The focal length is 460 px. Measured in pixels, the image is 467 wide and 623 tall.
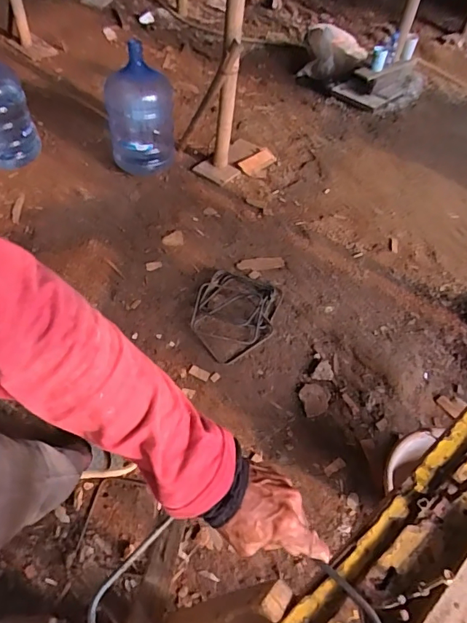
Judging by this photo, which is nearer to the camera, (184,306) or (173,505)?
(173,505)

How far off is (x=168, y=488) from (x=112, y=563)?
0.978 metres

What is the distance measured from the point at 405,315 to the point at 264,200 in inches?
32.27

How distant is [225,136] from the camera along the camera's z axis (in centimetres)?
204.4

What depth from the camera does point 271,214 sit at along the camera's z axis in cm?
198.5

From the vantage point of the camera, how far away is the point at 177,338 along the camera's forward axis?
1.553m

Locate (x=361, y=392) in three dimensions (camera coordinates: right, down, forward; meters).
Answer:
(0.407, 0.257, 1.458)

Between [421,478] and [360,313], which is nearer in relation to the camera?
[421,478]

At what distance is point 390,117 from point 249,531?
8.766ft

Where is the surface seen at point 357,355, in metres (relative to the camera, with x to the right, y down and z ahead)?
(0.410, 0.146, 1.522)

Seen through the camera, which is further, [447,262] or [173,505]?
[447,262]

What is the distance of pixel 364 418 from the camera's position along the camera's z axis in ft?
4.639

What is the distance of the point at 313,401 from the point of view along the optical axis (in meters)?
1.429

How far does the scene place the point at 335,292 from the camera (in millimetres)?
1690

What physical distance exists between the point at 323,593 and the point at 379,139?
2.609 metres

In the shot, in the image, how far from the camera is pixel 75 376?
1.101 feet

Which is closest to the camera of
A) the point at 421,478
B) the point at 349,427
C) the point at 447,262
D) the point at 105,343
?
the point at 105,343

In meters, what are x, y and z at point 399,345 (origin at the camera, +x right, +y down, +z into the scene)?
(0.556, 0.114, 1.540)

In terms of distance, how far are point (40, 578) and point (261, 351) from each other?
0.870 m

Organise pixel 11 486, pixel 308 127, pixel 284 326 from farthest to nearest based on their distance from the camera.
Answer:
pixel 308 127, pixel 284 326, pixel 11 486

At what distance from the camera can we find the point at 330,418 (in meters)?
1.405

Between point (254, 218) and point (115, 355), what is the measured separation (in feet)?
5.559

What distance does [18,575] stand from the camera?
1151mm
